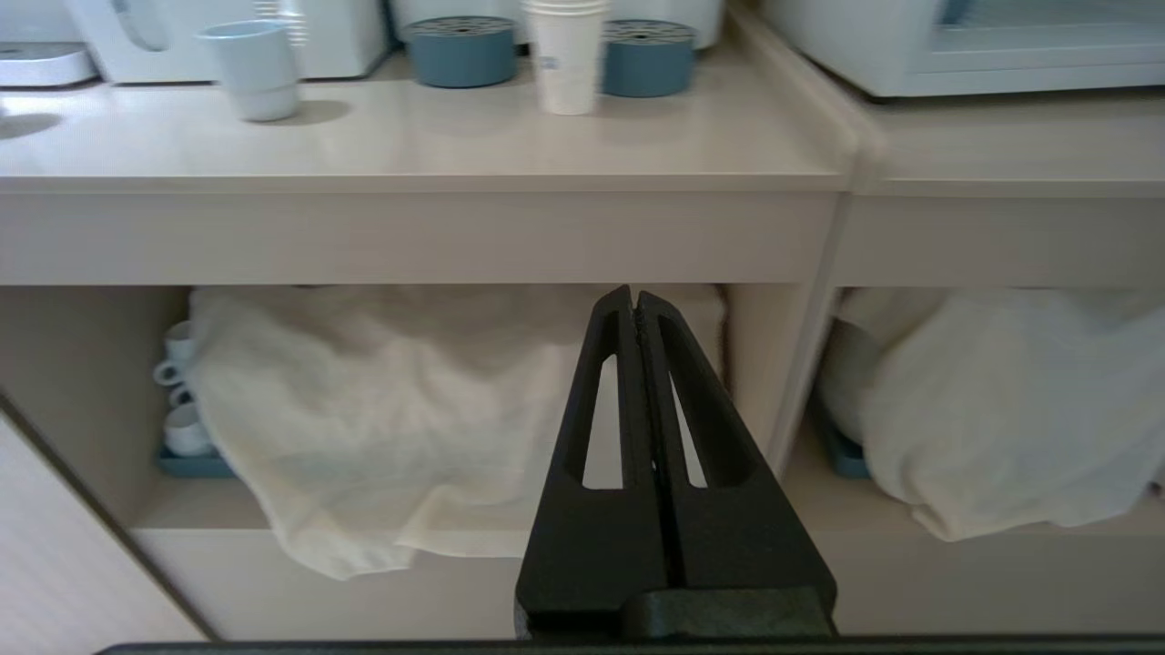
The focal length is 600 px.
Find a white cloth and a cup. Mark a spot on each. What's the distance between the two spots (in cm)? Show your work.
White cloth: pixel (382, 389), depth ≈ 74.9 cm
Cup: pixel (252, 55), depth ≈ 51.6 cm
Difference in the image plane ≈ 31.6 cm
Depth difference = 74.9 − 51.6 = 23.3 cm
Straight-line distance = √(difference in the image plane² + depth difference²) = √(31.6² + 23.3²) = 39.3 cm
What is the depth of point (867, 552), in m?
0.794
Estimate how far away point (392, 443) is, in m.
0.776
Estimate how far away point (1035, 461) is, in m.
0.753
